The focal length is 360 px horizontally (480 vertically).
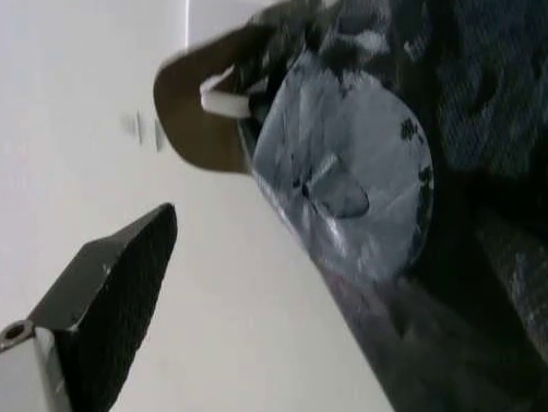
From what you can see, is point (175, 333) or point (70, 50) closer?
point (70, 50)

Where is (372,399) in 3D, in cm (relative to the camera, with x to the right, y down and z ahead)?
(6.4, 9.3, 22.6)

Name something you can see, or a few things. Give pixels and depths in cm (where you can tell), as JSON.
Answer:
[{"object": "hook", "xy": [215, 10], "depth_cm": 14.6}, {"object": "round grey-white disc", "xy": [345, 168]}]

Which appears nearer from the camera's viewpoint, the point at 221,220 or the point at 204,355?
the point at 221,220

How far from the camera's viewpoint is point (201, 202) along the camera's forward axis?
0.660 feet

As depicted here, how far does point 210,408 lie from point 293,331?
137 mm

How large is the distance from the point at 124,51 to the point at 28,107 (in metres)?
0.088

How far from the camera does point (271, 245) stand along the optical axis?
7.72 inches

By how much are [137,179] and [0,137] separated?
4.09 inches

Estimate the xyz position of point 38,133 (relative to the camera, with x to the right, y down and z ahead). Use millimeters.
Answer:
(-146, -34, 225)

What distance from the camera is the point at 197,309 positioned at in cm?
25.2

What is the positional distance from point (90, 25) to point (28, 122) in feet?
0.278

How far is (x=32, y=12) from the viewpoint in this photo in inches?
7.18

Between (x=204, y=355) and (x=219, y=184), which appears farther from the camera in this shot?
(x=204, y=355)

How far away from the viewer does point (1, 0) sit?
0.186 m

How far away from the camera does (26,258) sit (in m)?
0.297

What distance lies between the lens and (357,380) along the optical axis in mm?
223

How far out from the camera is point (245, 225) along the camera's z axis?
19.7cm
